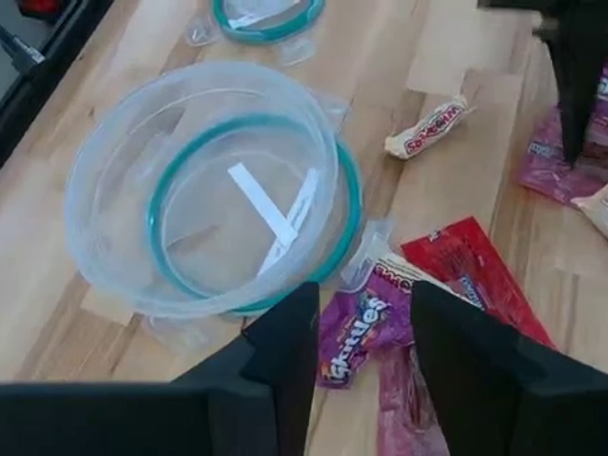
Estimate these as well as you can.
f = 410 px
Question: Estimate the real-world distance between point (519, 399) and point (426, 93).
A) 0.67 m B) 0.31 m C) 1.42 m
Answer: B) 0.31 m

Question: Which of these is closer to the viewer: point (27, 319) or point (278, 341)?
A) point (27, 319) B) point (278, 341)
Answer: B) point (278, 341)

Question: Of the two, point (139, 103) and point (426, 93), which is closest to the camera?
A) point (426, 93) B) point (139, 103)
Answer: B) point (139, 103)

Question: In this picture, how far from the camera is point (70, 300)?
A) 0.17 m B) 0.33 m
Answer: B) 0.33 m

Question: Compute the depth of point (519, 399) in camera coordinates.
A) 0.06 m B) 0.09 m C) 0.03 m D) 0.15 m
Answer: A) 0.06 m

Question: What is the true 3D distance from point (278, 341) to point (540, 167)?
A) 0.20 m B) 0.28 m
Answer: B) 0.28 m

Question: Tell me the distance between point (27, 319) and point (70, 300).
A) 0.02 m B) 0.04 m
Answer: B) 0.04 m

